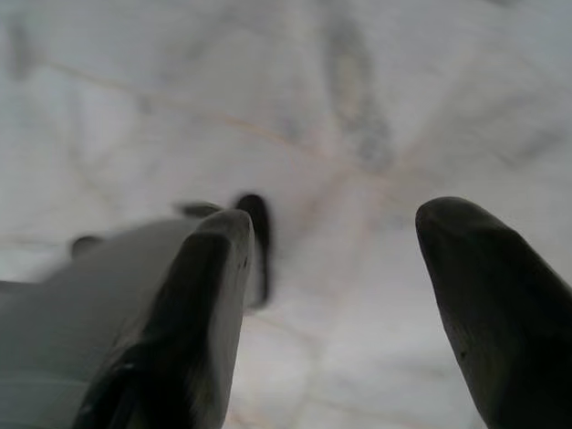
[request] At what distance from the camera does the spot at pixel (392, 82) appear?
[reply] 0.614m.
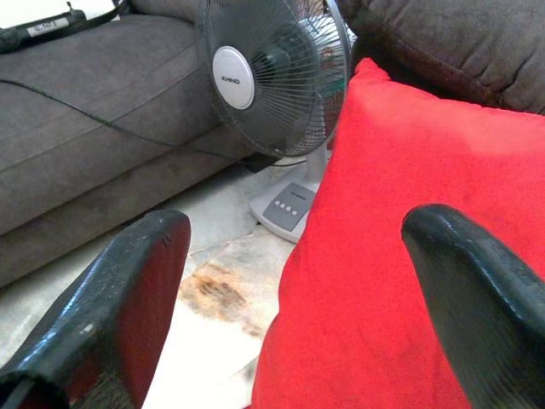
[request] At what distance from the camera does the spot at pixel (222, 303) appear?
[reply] 0.735m.
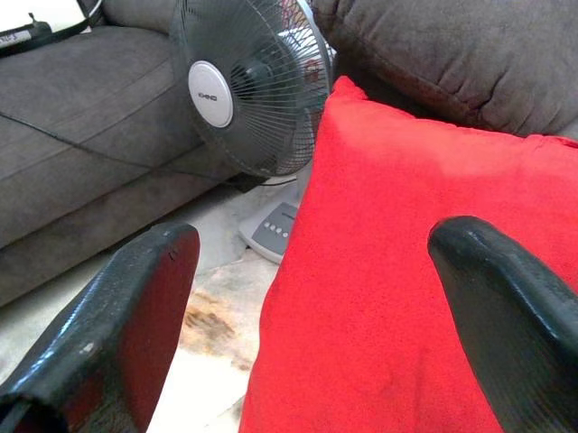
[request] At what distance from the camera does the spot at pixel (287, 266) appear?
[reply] 0.370m.
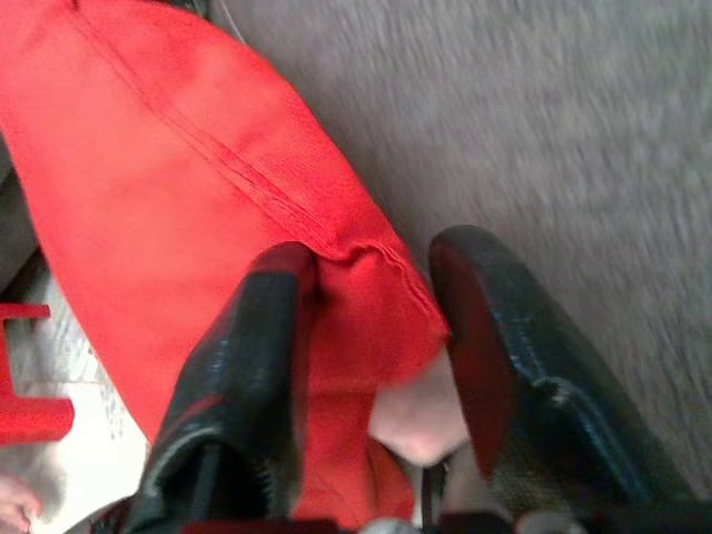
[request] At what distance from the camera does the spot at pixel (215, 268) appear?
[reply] 0.116m.
